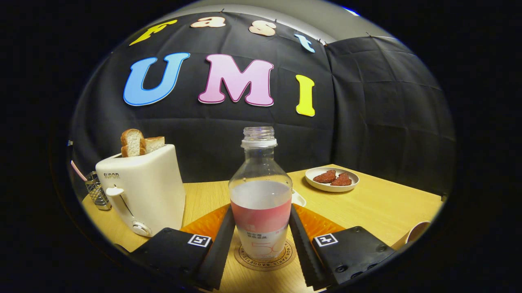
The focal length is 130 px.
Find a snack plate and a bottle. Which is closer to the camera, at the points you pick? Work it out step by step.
Snack plate: pixel (316, 171), depth ≈ 50.3 cm
Bottle: pixel (259, 183), depth ≈ 10.3 cm
Compare the depths: 10.3 < 50.3
Closer: bottle
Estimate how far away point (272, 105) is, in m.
0.616
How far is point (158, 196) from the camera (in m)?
0.128
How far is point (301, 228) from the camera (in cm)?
8.8
